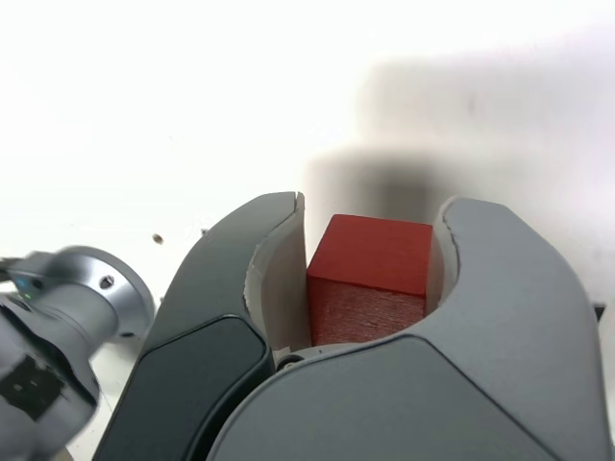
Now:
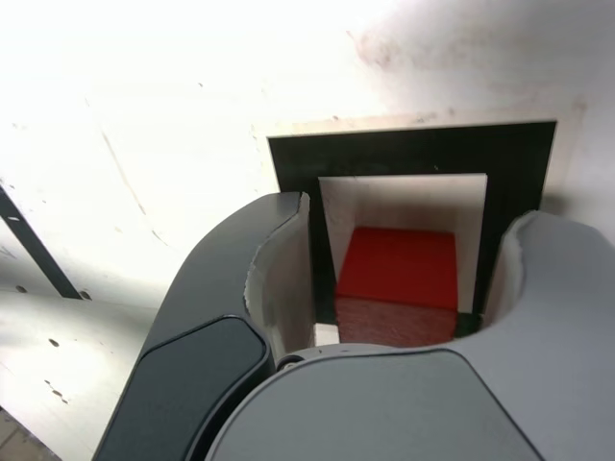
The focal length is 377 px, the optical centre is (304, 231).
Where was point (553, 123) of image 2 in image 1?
[604, 307]
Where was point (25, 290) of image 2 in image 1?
hidden
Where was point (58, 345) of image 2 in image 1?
hidden
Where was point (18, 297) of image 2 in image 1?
hidden
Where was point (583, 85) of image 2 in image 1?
out of view
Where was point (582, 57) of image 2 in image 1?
out of view
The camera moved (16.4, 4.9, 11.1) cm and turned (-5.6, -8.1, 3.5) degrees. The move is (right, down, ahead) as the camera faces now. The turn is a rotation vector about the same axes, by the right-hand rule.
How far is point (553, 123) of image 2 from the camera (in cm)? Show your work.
In image 1: (604, 307)
Lens distortion: small
Without the rotation = (604, 307) rotated by (5.6, 8.1, -3.5) degrees = (701, 255)
Disparity in x = 701 - 553 = 148 px
Pixels from centre = 701 - 304 = 397 px
Depth = (focal length * move right - pixels from centre * move ahead) / disparity = (377 * 16.4 - 397 * 11.1) / 148 = (6182.8 - 4406.7) / 148 = 1776.1 / 148 = 12.0 cm
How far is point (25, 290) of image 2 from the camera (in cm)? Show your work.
In image 1: hidden, so can't triangulate
Estimated depth ~ 27.8 cm
